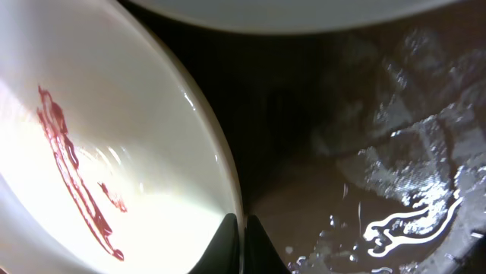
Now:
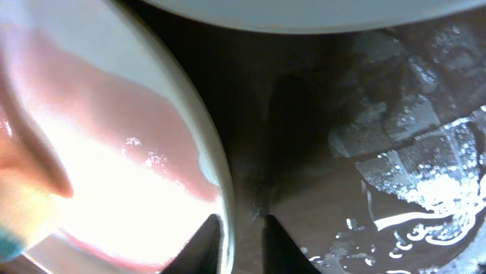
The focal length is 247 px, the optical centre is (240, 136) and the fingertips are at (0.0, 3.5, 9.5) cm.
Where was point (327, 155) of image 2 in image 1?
[309, 154]
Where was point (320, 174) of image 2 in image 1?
[303, 174]
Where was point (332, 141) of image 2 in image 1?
[314, 140]
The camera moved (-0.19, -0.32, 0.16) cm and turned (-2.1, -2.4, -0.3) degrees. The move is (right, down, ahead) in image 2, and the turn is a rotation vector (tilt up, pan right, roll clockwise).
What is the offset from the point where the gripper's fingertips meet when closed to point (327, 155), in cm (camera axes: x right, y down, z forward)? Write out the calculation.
Same point in image 1: (309, 154)
Lens distortion: small
Without the rotation = (309, 154) rotated by (2.1, 2.4, 0.3) degrees = (320, 145)
Parallax in y = 145 - 155 = -10 px
Pixels from centre = 145 - 136 = 9 px
Depth = (focal length * move down - pixels from centre * move ahead) / parallax = (247 * (-0.32) - 9 * 0.16) / (-10) = (-79.04 - 1.44) / (-10) = -80.48 / (-10) = 8.0 cm
Right of the camera = (x - centre x) * depth / focal length = (327 - 240) * 8.0 / 247 = 2.8 cm
Down from the camera = (y - centre y) * depth / focal length = (155 - 136) * 8.0 / 247 = 0.6 cm
From the fingertips = (right, down, depth) - fingertips = (2.8, 0.6, 8.0) - (0.0, 3.5, 9.5) = (2.8, -2.9, -1.5) cm
Would the fingertips close on that exact spot? no
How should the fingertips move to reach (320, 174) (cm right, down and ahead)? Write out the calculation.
Same point in image 1: (303, 174)
Lens distortion: small
Without the rotation = (303, 174) rotated by (2.1, 2.4, 0.3) degrees = (314, 166)
Parallax in y = 166 - 174 = -8 px, too small to triangulate
Depth by eye ~ 8.4 cm
Right of the camera = (x - centre x) * depth / focal length = (320 - 240) * 8.4 / 247 = 2.7 cm
Down from the camera = (y - centre y) * depth / focal length = (174 - 136) * 8.4 / 247 = 1.3 cm
From the fingertips = (right, down, depth) - fingertips = (2.7, 1.3, 8.4) - (0.0, 3.5, 9.5) = (2.7, -2.2, -1.1) cm
Would the fingertips close on that exact spot? no
